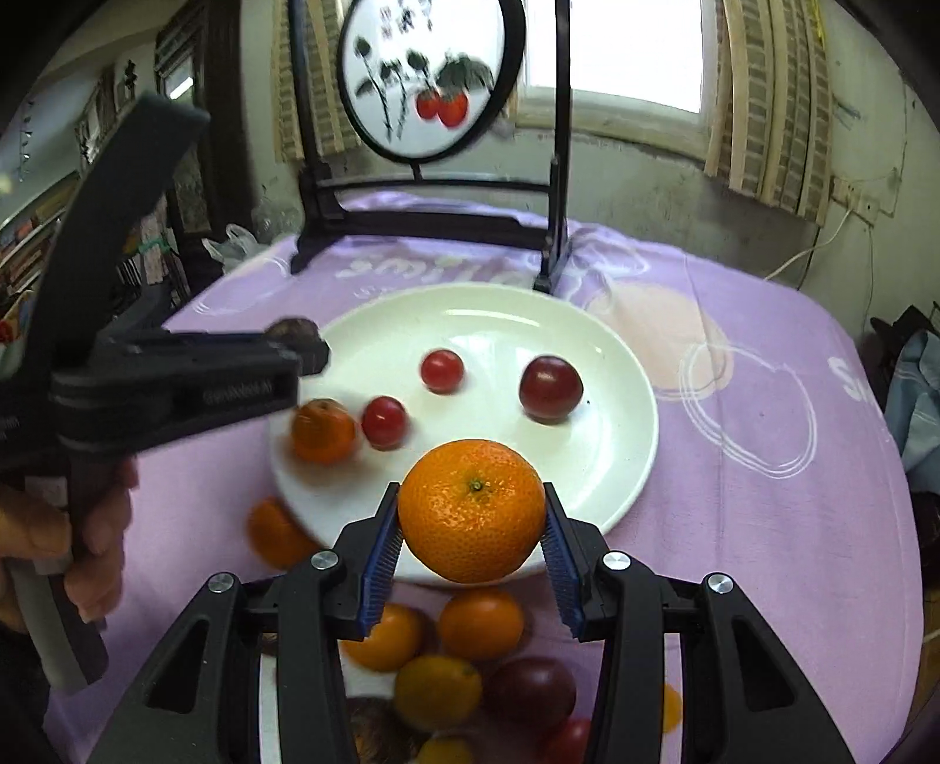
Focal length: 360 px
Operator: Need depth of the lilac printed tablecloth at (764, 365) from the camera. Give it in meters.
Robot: 0.260 m.
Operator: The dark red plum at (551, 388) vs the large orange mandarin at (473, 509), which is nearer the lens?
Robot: The large orange mandarin.
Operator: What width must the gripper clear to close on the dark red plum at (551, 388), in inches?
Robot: 1.6 in.
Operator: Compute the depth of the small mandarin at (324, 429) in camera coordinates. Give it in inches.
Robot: 7.8 in.
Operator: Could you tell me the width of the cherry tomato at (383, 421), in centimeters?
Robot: 3.0 cm.
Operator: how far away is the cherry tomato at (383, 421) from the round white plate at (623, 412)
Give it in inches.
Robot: 6.1 in.
